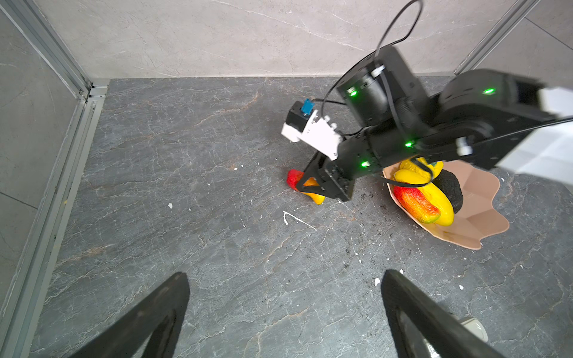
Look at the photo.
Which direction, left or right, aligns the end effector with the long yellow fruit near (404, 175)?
Right
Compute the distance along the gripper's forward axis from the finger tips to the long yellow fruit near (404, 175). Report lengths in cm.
29.0 cm
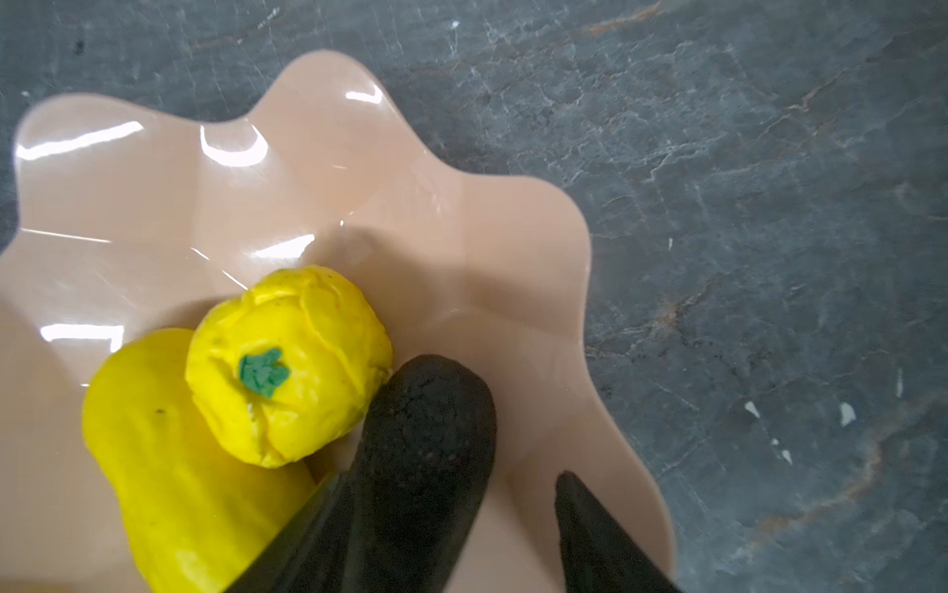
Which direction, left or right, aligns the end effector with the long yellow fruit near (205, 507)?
Left
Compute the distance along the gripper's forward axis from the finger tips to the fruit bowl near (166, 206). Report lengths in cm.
7.2 cm
